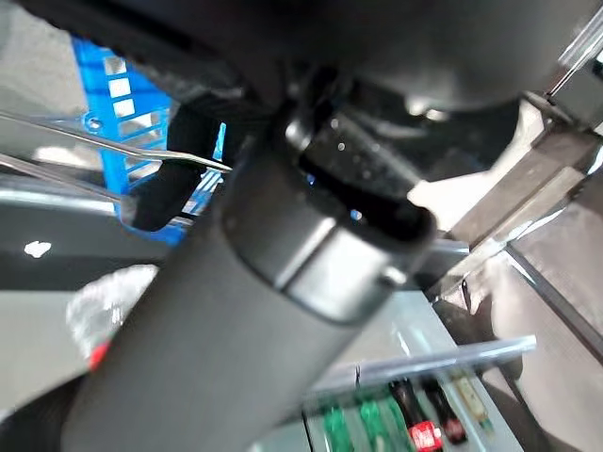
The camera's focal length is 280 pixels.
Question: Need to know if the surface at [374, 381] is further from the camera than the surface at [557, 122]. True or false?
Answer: false

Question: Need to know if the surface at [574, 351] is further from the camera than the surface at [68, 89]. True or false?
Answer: true

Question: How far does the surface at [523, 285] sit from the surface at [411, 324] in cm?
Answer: I'd say 50.1 cm.

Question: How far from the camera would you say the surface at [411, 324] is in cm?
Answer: Around 117.6 cm.

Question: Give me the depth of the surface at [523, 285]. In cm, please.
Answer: About 118.2 cm from the camera.

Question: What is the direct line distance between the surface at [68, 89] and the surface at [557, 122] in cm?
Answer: approx 140.9 cm

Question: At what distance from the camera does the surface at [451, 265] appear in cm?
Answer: The surface at [451, 265] sits about 122.3 cm away.

